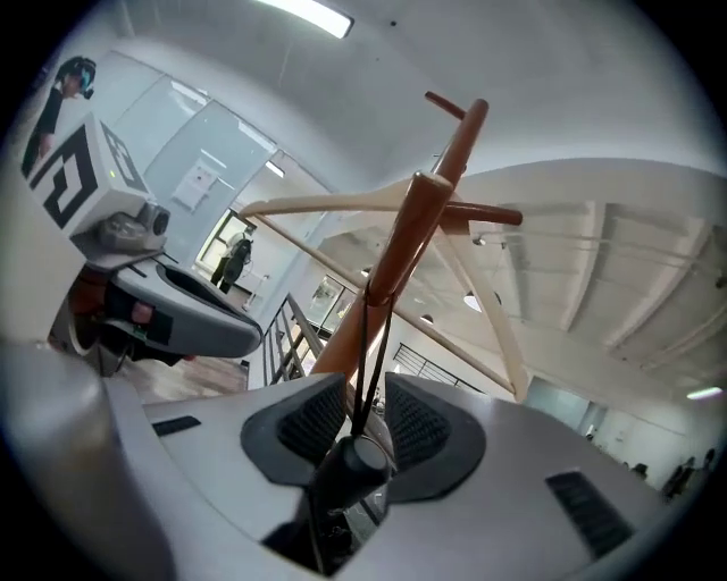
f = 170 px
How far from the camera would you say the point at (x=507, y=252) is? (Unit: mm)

2783 mm.

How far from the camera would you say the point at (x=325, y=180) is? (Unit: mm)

2271 mm.

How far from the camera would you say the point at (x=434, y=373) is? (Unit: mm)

6439 mm.

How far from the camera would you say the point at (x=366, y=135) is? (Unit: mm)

2322 mm.

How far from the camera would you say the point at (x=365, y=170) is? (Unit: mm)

2515 mm.

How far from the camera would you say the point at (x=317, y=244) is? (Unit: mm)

2381 mm.

